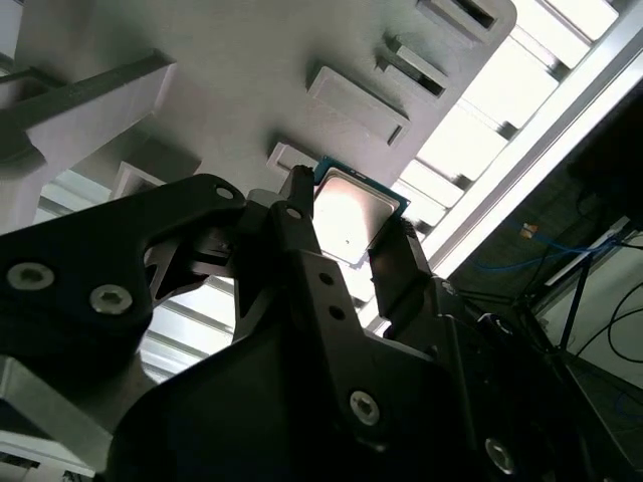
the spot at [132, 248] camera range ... 78 mm
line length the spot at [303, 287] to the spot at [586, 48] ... 228 mm
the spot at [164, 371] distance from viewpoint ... 356 mm
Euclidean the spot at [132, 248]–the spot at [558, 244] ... 1460 mm
